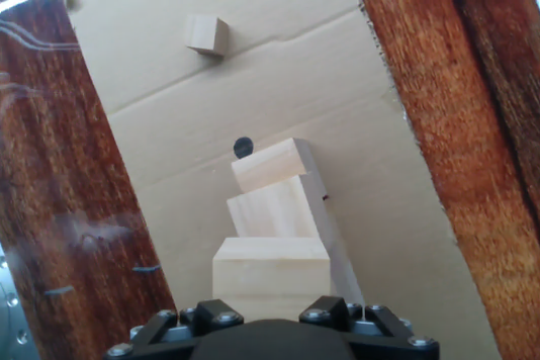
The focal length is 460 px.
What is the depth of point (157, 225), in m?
0.489
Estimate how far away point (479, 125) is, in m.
0.410
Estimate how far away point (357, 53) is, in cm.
42.7
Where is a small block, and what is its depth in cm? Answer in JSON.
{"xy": [207, 29], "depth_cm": 42.6}
